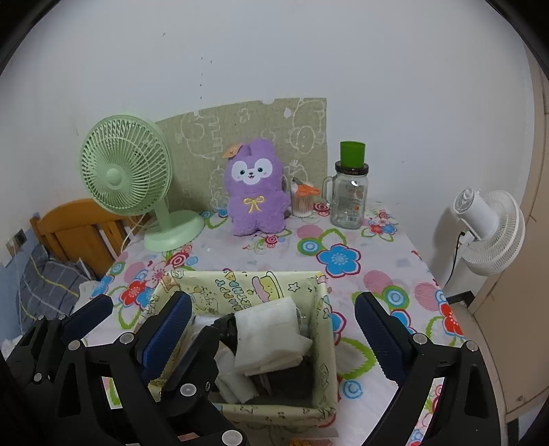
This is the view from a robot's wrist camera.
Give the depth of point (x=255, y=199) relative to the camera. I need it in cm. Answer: Approximately 44.2 centimeters.
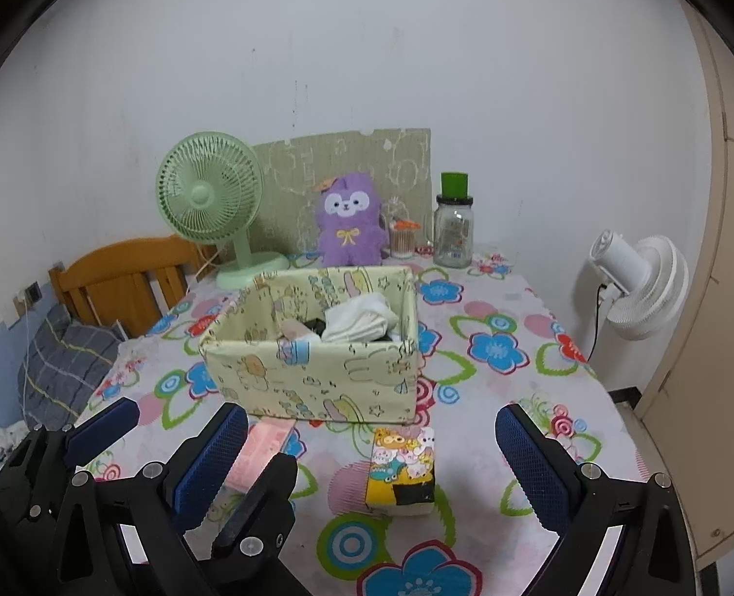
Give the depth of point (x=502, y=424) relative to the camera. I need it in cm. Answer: Approximately 10.0 centimeters.
